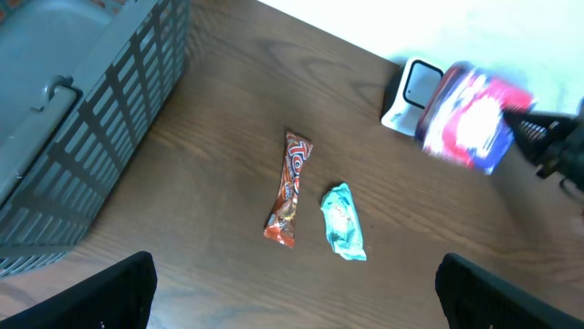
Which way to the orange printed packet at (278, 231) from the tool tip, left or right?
left

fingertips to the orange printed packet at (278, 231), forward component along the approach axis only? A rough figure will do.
roughly 29 cm

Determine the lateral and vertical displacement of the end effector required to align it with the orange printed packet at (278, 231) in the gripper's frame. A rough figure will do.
left 2 cm / down 22 cm

